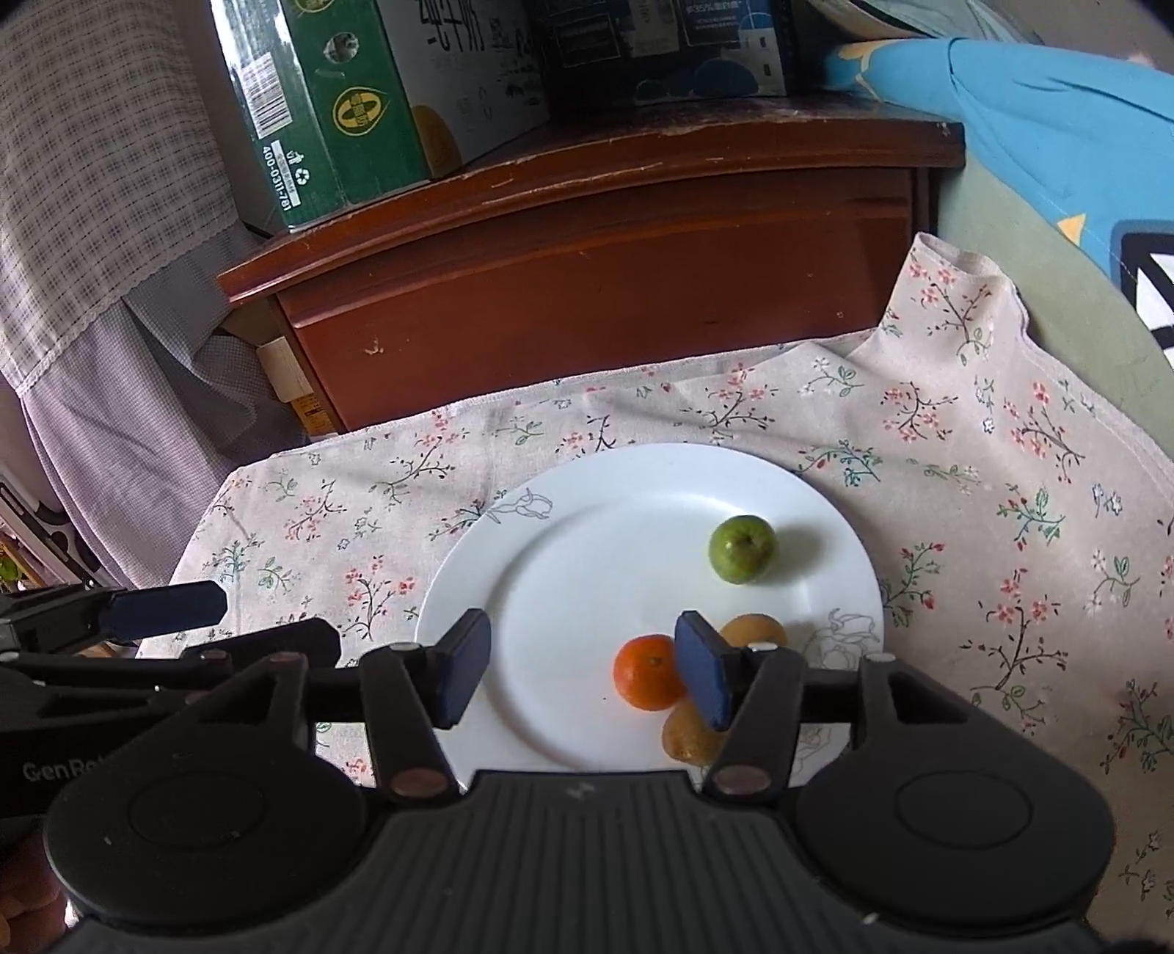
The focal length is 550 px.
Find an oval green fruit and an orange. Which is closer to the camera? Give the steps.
Oval green fruit: at (743, 544), depth ≈ 22.5 cm
Orange: at (646, 677), depth ≈ 19.2 cm
Compare the depths: 19.2 < 22.5
Closer to the camera: orange
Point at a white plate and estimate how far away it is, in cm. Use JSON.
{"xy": [593, 558], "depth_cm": 26.5}
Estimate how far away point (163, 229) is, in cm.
40.7
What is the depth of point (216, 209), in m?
0.488
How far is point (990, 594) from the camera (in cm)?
19.5
